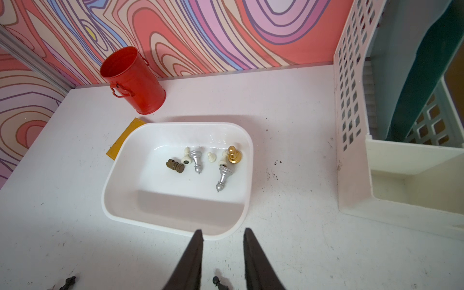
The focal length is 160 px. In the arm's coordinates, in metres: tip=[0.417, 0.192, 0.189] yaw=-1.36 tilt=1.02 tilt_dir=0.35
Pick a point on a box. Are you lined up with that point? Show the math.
Box: pixel (113, 175)
Spot straight below the gripper: (250, 244)
Offset right in the image: about -0.237 m
Offset up in the image: about 0.101 m
Image right, in the arm's axes = (cos(yaw), sin(yaw)) = (cos(-1.36), sin(-1.36)) = (0.209, -0.978)
Image up, in the arm's axes = (-sin(yaw), cos(yaw)) = (0.978, 0.209)
Move = offset right * image right + offset up * image up = -0.237 * (0.209, -0.978) + 0.101 * (0.978, 0.209) = (0.049, 0.253) m
Goal = tip + move = (0.417, 0.192) + (0.049, 0.253) = (0.466, 0.445) m
Length of the move = sqrt(0.049^2 + 0.253^2) = 0.258 m
Lined up (within 0.02 m)? 0.258 >= 0.02, so no
